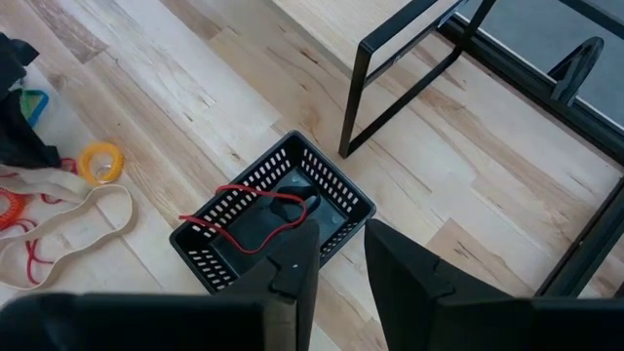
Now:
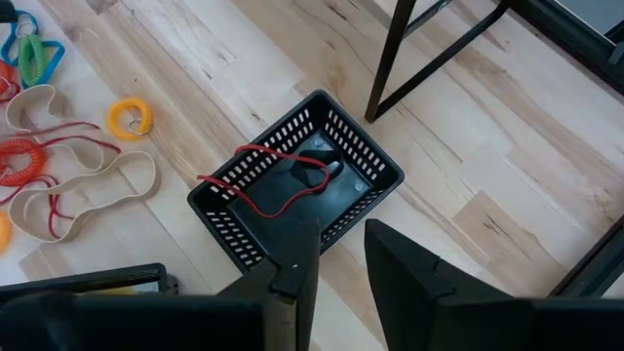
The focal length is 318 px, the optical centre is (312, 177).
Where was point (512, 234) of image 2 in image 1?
[481, 258]
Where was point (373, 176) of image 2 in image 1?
[349, 209]
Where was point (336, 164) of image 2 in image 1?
[314, 198]
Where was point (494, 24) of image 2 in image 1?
[452, 66]
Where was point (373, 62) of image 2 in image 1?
[345, 102]
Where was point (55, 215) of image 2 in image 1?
[33, 261]
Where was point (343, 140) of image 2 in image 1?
[319, 176]
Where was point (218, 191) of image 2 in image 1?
[200, 230]
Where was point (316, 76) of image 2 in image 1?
[292, 116]
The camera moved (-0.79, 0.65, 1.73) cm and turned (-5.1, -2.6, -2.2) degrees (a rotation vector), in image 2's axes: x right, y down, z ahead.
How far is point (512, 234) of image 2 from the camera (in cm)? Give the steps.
Same point in image 1: (481, 258)
Lens distortion: small
With the camera's turn undone = (481, 258) rotated by (5.1, 2.6, 2.2) degrees = (494, 237)
Disparity in x = 494 - 512 = -18 px
Pixels from centre = 494 - 312 = 182 px
Depth = (focal length × move right - pixels from centre × move ahead) / disparity = (318 × (-0.79) - 182 × 1.73) / (-18) = (-251.22 - 314.86) / (-18) = -566.08 / (-18) = 31.4 cm
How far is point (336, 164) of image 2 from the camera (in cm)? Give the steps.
Same point in image 1: (314, 198)
Lens distortion: small
With the camera's turn undone = (314, 198) rotated by (5.1, 2.6, 2.2) degrees = (328, 170)
Disparity in x = 328 - 336 = -8 px, too small to triangulate
Depth by eye ≈ 32.2 cm
